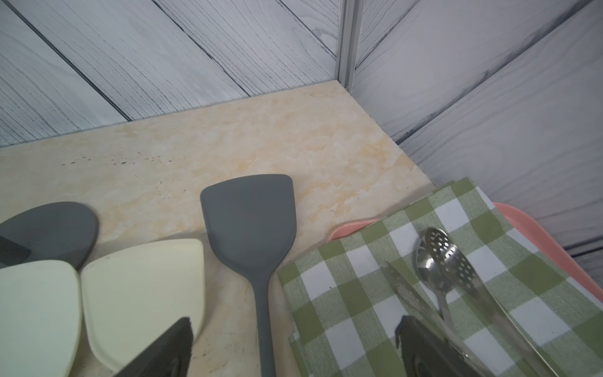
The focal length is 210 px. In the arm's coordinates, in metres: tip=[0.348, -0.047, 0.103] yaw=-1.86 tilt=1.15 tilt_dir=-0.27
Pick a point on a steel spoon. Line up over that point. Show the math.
Steel spoon: pixel (432, 270)
Spot straight below the gripper: (302, 347)
Gap right in the image ≈ 0.111 m
Gap up in the image ≈ 0.051 m
Image right, in the arm's axes = (cos(yaw), sin(yaw)) = (cos(-1.86), sin(-1.86)) = (-0.285, -0.958)
Image up, in the arm's axes = (-sin(yaw), cos(yaw)) = (0.958, -0.285)
Move = gap right × image right + gap up × image up = 0.111 × (-0.285, -0.958) + 0.051 × (0.958, -0.285) = (0.017, -0.121) m
Goal = tip + move = (0.348, -0.047) + (0.017, -0.121) = (0.365, -0.168) m
Length of the move = √(0.017² + (-0.121)²) = 0.122 m
Already lined up (within 0.02 m)? 0.122 ≥ 0.02, so no
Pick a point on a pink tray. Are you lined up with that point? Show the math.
Pink tray: pixel (522, 221)
Spot straight below the gripper: (302, 347)
Gap right in the image ≈ 0.203 m
Gap up in the image ≈ 0.090 m
Image right, in the arm's axes = (cos(yaw), sin(yaw)) = (cos(-1.86), sin(-1.86)) = (-0.285, -0.958)
Image up, in the arm's axes = (-sin(yaw), cos(yaw)) = (0.958, -0.285)
Move = gap right × image right + gap up × image up = 0.203 × (-0.285, -0.958) + 0.090 × (0.958, -0.285) = (0.028, -0.220) m
Goal = tip + move = (0.348, -0.047) + (0.028, -0.220) = (0.376, -0.267) m
Length of the move = √(0.028² + (-0.220)²) = 0.222 m
Lined up (within 0.02 m)? 0.222 ≥ 0.02, so no
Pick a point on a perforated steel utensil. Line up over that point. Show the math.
Perforated steel utensil: pixel (443, 248)
Spot straight below the gripper: (302, 347)
Gap right in the image ≈ 0.125 m
Gap up in the image ≈ 0.067 m
Image right, in the arm's axes = (cos(yaw), sin(yaw)) = (cos(-1.86), sin(-1.86)) = (-0.285, -0.958)
Image up, in the arm's axes = (-sin(yaw), cos(yaw)) = (0.958, -0.285)
Move = gap right × image right + gap up × image up = 0.125 × (-0.285, -0.958) + 0.067 × (0.958, -0.285) = (0.029, -0.139) m
Goal = tip + move = (0.348, -0.047) + (0.029, -0.139) = (0.377, -0.186) m
Length of the move = √(0.029² + (-0.139)²) = 0.142 m
Already lined up (within 0.02 m)? 0.142 ≥ 0.02, so no
